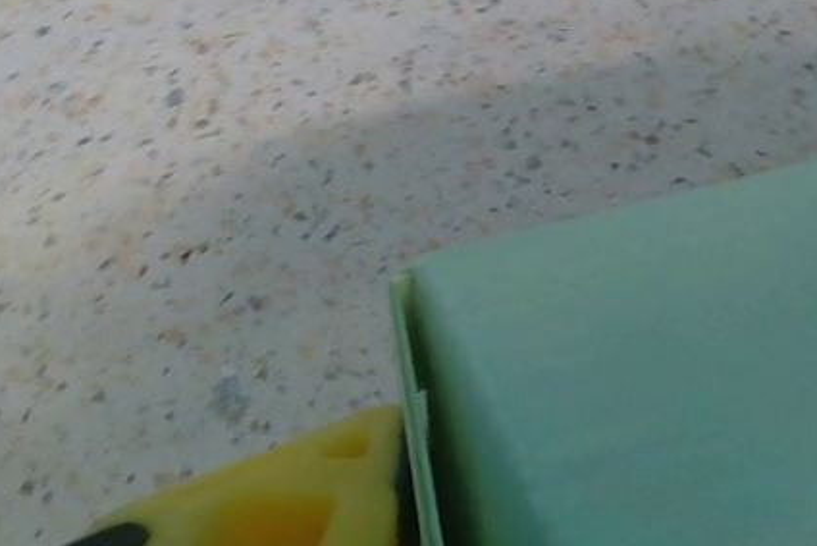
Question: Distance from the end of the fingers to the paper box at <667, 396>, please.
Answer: The gap is 38 millimeters.

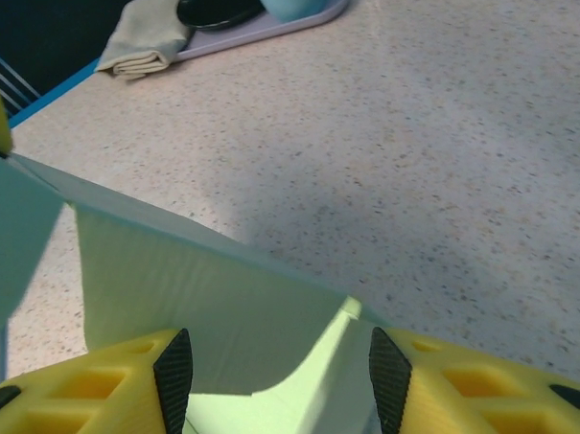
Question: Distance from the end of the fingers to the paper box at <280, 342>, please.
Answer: The gap is 29 millimeters.

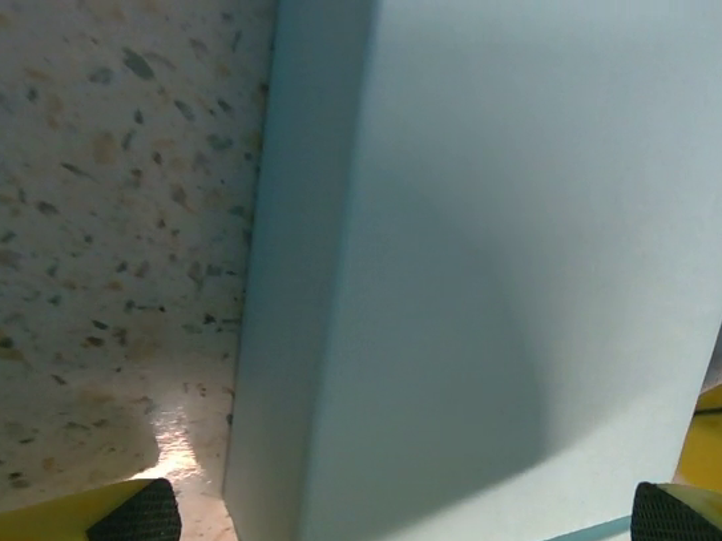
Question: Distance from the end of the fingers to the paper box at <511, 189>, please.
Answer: The gap is 58 millimeters.

